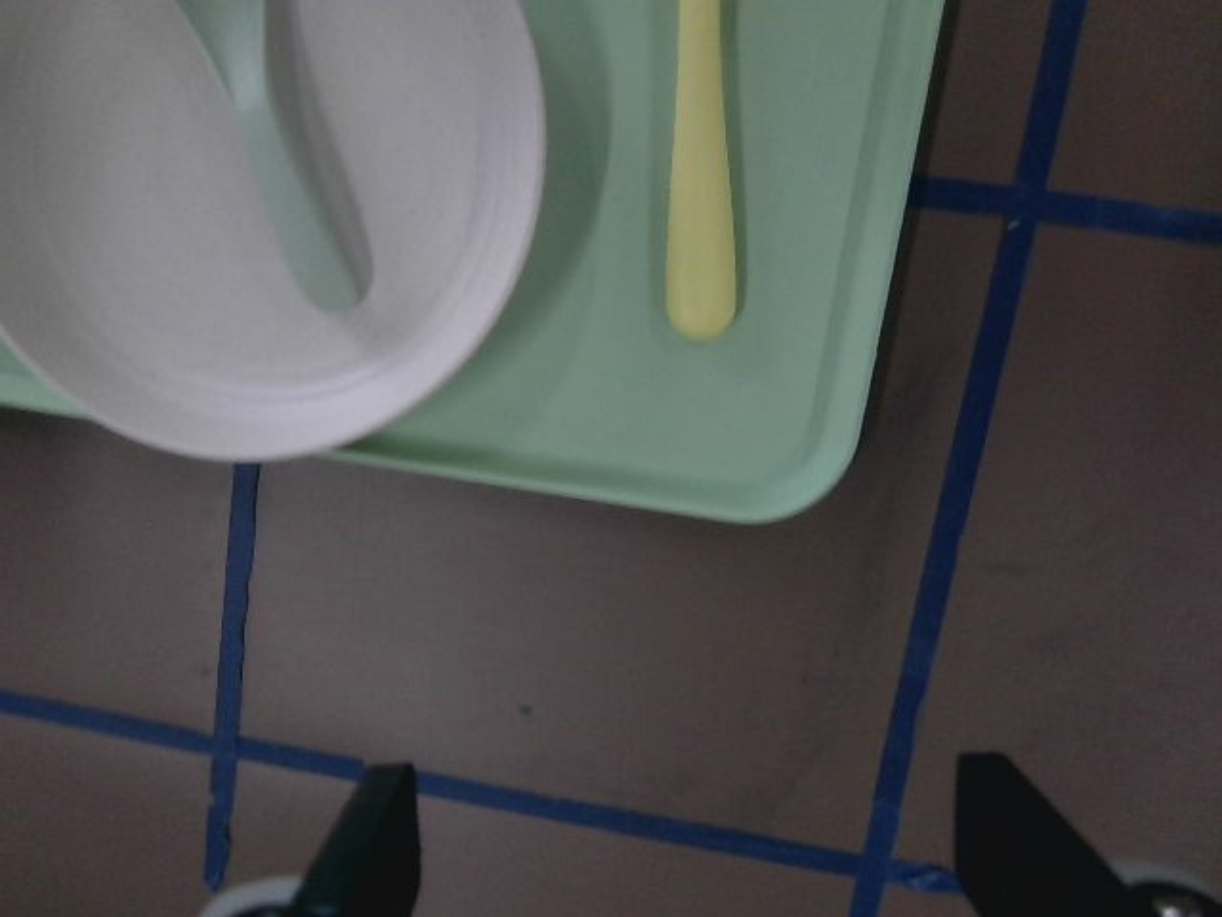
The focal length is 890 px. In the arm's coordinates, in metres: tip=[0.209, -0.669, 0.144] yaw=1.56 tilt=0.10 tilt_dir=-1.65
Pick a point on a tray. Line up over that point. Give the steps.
Tray: pixel (583, 400)
Where the gripper would land: (693, 586)
Gap right in the image ≈ -0.035 m
Gap up in the image ≈ 0.066 m
Image right, in the arm's axes = (cos(yaw), sin(yaw)) = (cos(1.56), sin(1.56)) = (0.011, 1.000)
Image up, in the arm's axes = (-sin(yaw), cos(yaw)) = (-1.000, 0.011)
Move = gap right × image right + gap up × image up = -0.035 × (0.011, 1.000) + 0.066 × (-1.000, 0.011) = (-0.066, -0.034) m
Goal = tip + move = (0.209, -0.669) + (-0.066, -0.034) = (0.143, -0.703) m
Length of the move = √((-0.066)² + (-0.034)²) = 0.074 m
Lined up before moving (within 0.02 m)? 0.074 ≥ 0.02, so no
